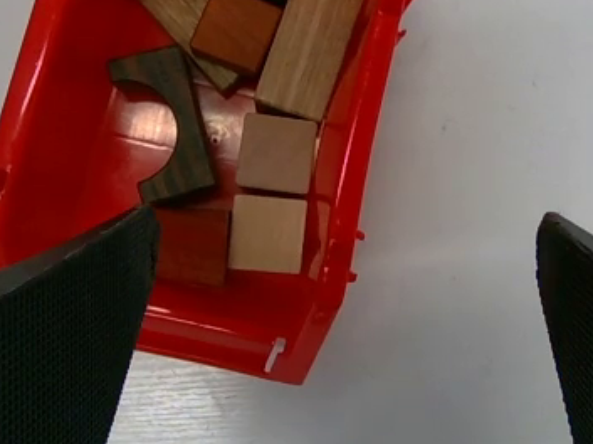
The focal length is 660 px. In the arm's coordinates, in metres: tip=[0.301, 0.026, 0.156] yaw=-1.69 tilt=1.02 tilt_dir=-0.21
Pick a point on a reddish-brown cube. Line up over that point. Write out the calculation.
Reddish-brown cube: pixel (239, 22)
Going straight down, the gripper lands at: (319, 225)
Offset right in the image ~ -0.033 m
Offset up in the image ~ 0.083 m
Image right, in the arm's axes = (cos(yaw), sin(yaw)) = (cos(-1.69), sin(-1.69)) = (-0.119, -0.993)
Image up, in the arm's axes = (-sin(yaw), cos(yaw)) = (0.993, -0.119)
Move = offset right * image right + offset up * image up = -0.033 * (-0.119, -0.993) + 0.083 * (0.993, -0.119) = (0.086, 0.023) m
New position = tip + move = (0.301, 0.026) + (0.086, 0.023) = (0.387, 0.049) m
Length of the move = sqrt(0.086**2 + 0.023**2) = 0.089 m
Lined up already (within 0.02 m)? 0.089 >= 0.02, so no
